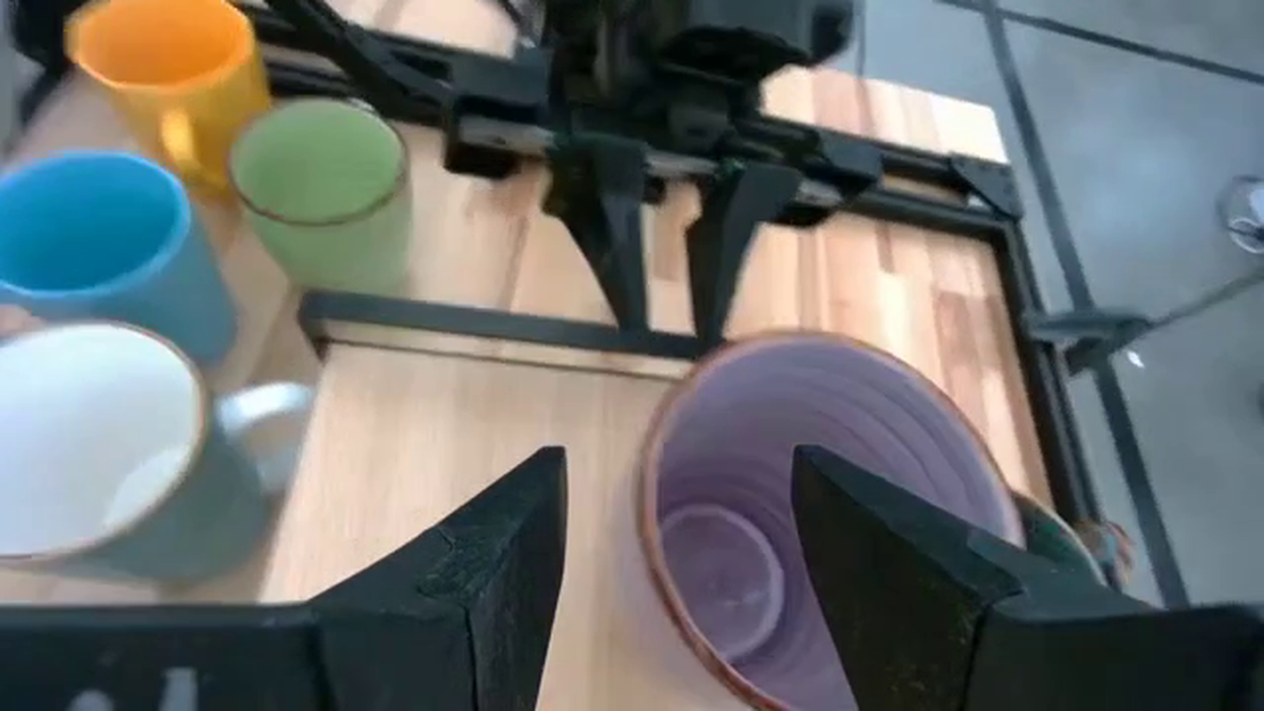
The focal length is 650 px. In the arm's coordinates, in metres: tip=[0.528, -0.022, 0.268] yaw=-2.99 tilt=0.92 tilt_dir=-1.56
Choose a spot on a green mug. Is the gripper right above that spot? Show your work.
Green mug: pixel (318, 160)
Going straight down, the gripper lands at: (661, 511)
Offset right in the picture ≈ -0.154 m
Offset up in the picture ≈ 0.236 m
Picture right, in the arm's axes = (cos(yaw), sin(yaw)) = (cos(-2.99), sin(-2.99)) = (-0.989, -0.151)
Picture up, in the arm's axes = (-sin(yaw), cos(yaw)) = (0.151, -0.989)
Move = offset right · picture right + offset up · picture up = -0.154 · (-0.989, -0.151) + 0.236 · (0.151, -0.989) = (0.188, -0.210) m
Target = tip + move = (0.528, -0.022) + (0.188, -0.210) = (0.716, -0.232) m
Distance to move = √(0.188² + (-0.210)²) = 0.282 m
Lined up (within 0.02 m)? 0.282 ≥ 0.02, so no
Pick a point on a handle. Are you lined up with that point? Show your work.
Handle: pixel (273, 401)
Going straight down, the gripper lands at: (661, 511)
Offset right in the picture ≈ -0.133 m
Offset up in the picture ≈ 0.083 m
Picture right, in the arm's axes = (cos(yaw), sin(yaw)) = (cos(-2.99), sin(-2.99)) = (-0.989, -0.151)
Picture up, in the arm's axes = (-sin(yaw), cos(yaw)) = (0.151, -0.989)
Move = offset right · picture right + offset up · picture up = -0.133 · (-0.989, -0.151) + 0.083 · (0.151, -0.989) = (0.144, -0.062) m
Target = tip + move = (0.528, -0.022) + (0.144, -0.062) = (0.672, -0.084) m
Distance to move = √(0.144² + (-0.062)²) = 0.157 m
Lined up (within 0.02 m)? 0.157 ≥ 0.02, so no
